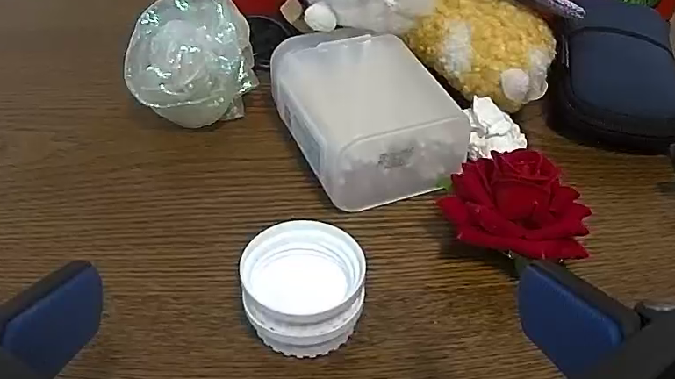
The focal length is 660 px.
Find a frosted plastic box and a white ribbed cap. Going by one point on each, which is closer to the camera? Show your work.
Frosted plastic box: pixel (369, 115), depth: about 26.8 cm
White ribbed cap: pixel (302, 288), depth: about 20.9 cm
Compare the depths: 20.9 < 26.8
Closer: white ribbed cap
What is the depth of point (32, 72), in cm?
37.9
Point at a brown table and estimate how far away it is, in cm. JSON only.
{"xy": [10, 183], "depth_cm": 29.2}
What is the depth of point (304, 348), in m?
0.211
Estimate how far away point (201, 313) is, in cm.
23.1
